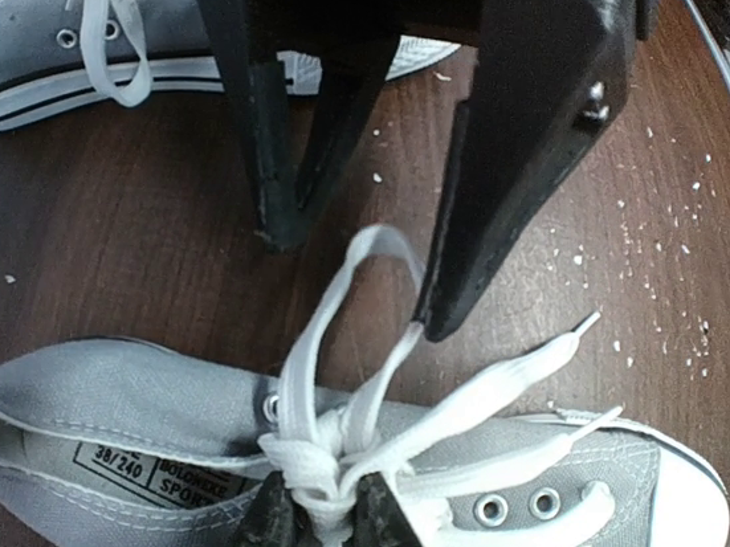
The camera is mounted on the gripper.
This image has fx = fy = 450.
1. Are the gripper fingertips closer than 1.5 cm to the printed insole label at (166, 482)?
No.
